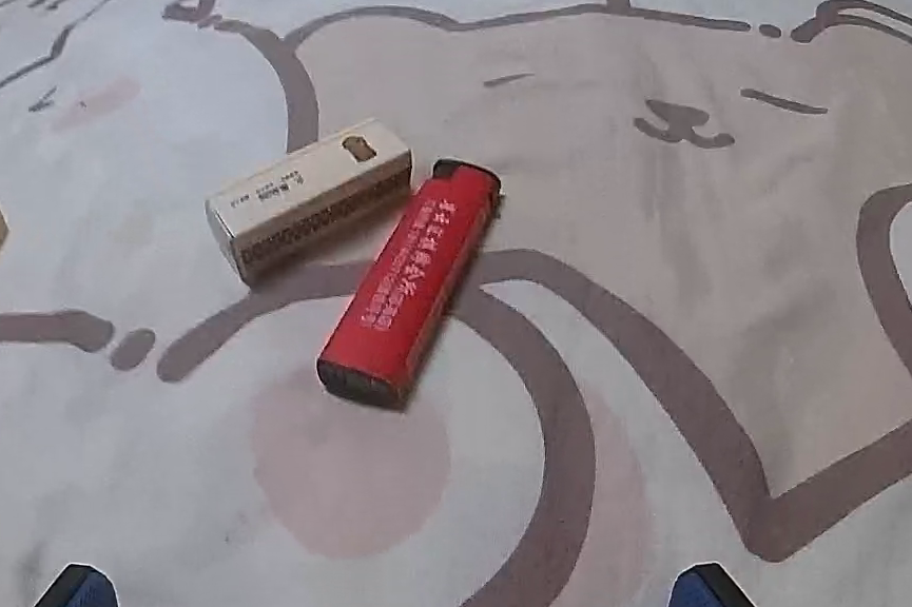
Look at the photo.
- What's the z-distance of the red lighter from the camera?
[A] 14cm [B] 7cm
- [A]
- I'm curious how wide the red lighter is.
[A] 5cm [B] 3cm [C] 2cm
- [C]
